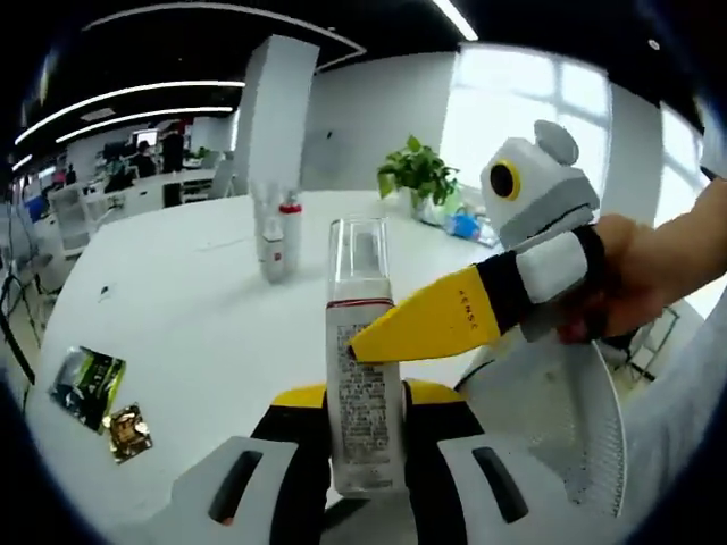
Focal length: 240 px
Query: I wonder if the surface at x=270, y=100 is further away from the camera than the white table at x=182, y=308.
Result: Yes
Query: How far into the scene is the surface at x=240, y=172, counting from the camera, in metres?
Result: From the viewpoint of this photo, the surface at x=240, y=172 is 2.496 metres away.
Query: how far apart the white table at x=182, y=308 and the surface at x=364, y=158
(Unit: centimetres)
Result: Measured point to point, the white table at x=182, y=308 and the surface at x=364, y=158 are 300.3 centimetres apart.
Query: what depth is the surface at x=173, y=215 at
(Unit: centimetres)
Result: The distance from the camera to the surface at x=173, y=215 is 68.9 centimetres.
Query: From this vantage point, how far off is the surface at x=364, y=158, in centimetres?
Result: From the lens, the surface at x=364, y=158 is about 287.0 centimetres away.
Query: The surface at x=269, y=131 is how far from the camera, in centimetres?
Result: From the lens, the surface at x=269, y=131 is about 233.3 centimetres away.
